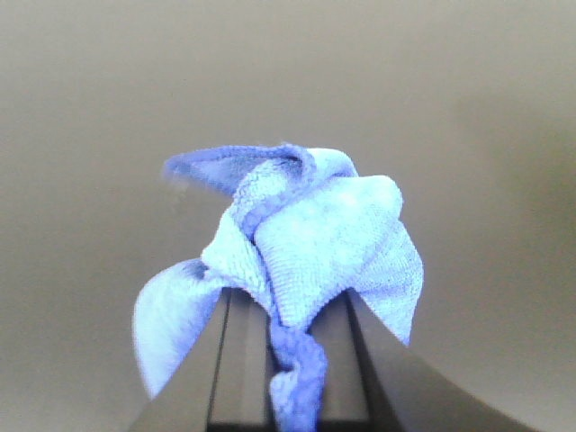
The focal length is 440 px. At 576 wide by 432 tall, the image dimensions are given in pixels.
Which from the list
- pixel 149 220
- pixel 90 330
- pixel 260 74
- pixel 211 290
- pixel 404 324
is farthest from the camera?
pixel 260 74

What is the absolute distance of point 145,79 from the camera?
34.4 centimetres

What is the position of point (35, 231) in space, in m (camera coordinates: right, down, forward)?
(-0.154, 0.018, 0.274)

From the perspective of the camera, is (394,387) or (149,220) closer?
(394,387)

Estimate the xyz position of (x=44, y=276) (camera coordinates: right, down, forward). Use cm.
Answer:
(-14.1, 4.3, 26.0)

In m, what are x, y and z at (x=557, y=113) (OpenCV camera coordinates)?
(0.212, -0.069, 0.354)

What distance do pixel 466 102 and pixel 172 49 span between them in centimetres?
24.0

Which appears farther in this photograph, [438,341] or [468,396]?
[438,341]

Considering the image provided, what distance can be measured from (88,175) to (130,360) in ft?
0.412

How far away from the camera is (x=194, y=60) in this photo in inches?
14.10

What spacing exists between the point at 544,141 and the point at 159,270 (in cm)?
29.3

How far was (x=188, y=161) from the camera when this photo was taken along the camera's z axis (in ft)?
0.479

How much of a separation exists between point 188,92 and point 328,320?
0.282 metres

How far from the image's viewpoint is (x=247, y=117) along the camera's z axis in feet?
1.087

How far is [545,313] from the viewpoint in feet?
0.884

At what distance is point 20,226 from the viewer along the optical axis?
275 millimetres

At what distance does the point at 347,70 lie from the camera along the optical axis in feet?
1.197

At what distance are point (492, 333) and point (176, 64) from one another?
0.963ft

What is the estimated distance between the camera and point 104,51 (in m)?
0.356

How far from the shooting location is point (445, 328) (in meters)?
0.260

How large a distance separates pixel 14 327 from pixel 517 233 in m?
0.309

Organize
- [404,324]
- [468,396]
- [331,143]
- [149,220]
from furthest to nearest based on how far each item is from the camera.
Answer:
1. [331,143]
2. [149,220]
3. [404,324]
4. [468,396]

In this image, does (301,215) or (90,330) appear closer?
(301,215)
